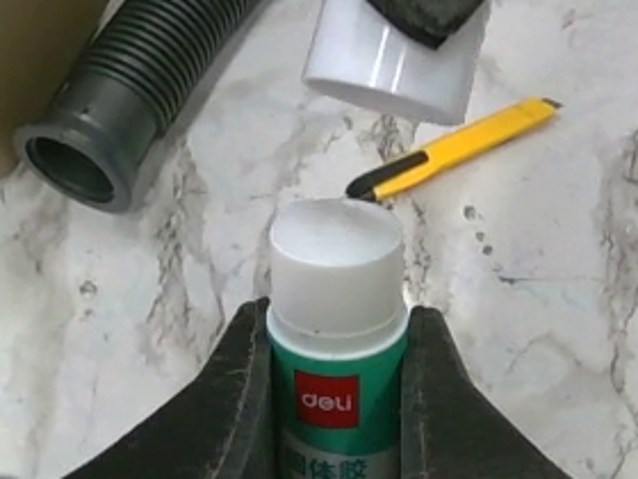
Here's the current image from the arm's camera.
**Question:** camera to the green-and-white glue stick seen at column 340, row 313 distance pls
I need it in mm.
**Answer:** 113 mm

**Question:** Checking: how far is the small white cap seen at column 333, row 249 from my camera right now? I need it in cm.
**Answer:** 11.2 cm

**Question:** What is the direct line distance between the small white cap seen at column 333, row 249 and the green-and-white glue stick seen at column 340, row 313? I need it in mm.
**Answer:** 8 mm

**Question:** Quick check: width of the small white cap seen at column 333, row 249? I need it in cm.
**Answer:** 1.7 cm

